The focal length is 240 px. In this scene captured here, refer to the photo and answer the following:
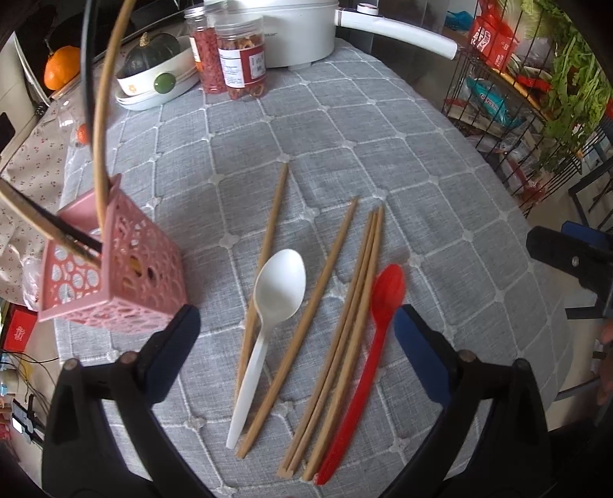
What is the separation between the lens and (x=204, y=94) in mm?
287

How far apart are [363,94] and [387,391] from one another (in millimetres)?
348

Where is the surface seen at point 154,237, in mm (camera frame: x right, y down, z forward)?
(-101, -3, 147)

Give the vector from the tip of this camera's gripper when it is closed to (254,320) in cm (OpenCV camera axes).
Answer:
(-3.0, 2.2, 3.2)

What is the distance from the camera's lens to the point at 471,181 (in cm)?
21.6

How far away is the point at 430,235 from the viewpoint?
191 millimetres

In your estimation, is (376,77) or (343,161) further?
(376,77)

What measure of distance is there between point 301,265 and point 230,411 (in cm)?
12.6

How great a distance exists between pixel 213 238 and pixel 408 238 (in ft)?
0.558

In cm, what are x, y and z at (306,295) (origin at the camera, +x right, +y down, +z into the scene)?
(0.8, 4.1, 17.4)

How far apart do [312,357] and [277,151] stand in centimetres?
19.6

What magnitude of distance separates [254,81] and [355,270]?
0.258m

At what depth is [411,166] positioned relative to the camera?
0.224 meters

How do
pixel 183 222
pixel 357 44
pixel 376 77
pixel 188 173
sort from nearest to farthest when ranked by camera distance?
pixel 183 222, pixel 188 173, pixel 376 77, pixel 357 44

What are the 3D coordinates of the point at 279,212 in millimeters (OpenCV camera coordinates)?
(-15, -25, 203)

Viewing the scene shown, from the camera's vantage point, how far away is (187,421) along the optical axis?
130mm

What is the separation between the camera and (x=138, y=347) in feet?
0.507

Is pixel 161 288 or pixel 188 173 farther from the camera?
pixel 188 173

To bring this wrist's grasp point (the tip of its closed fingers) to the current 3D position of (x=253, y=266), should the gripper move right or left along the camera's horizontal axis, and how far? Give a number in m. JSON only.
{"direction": "left", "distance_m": 0.033}

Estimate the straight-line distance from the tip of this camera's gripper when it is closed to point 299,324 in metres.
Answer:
0.042

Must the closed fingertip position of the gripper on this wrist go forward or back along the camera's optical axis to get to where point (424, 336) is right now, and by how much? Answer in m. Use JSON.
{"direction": "back", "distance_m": 0.053}

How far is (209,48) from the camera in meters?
0.212

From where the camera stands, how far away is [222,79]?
0.870 feet

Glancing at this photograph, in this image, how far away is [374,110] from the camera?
261 mm

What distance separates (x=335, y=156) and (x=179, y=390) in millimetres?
259

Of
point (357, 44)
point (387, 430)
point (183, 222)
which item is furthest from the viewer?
point (357, 44)

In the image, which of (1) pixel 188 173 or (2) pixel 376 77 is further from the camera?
(2) pixel 376 77
